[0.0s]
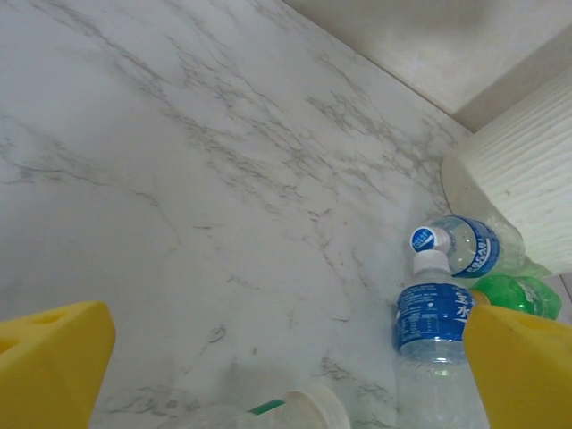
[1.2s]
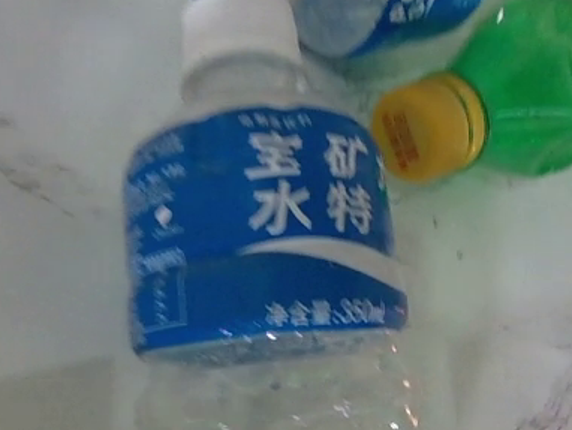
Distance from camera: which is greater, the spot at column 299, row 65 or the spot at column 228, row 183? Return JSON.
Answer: {"result": "spot at column 299, row 65"}
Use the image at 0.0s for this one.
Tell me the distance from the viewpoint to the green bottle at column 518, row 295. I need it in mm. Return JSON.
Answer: {"result_mm": 348}
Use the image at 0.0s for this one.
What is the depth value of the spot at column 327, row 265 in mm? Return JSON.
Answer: {"result_mm": 292}
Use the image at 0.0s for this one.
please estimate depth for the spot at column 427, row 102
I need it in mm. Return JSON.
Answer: {"result_mm": 604}
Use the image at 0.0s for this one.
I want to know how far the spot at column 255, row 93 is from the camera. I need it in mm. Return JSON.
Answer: {"result_mm": 337}
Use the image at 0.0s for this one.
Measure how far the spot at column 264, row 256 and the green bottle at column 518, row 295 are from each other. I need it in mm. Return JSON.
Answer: {"result_mm": 270}
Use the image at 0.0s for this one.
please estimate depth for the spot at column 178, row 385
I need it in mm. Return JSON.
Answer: {"result_mm": 187}
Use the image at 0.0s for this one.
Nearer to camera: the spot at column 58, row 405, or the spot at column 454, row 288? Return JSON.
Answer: {"result": "spot at column 58, row 405"}
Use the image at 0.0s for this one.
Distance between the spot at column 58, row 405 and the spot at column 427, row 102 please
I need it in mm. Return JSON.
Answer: {"result_mm": 650}
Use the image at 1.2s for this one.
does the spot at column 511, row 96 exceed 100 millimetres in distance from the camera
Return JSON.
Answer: {"result": true}
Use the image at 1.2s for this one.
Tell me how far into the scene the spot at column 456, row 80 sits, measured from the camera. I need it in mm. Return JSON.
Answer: {"result_mm": 176}
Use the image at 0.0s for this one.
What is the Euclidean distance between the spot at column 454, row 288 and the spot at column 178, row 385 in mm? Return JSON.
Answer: {"result_mm": 214}
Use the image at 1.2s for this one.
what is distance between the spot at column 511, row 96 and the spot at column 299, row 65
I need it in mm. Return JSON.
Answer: {"result_mm": 72}
